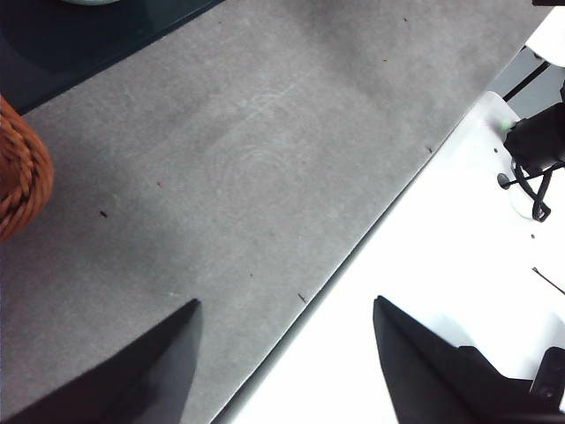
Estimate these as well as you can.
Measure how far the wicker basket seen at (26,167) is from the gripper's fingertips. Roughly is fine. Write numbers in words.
seventeen centimetres

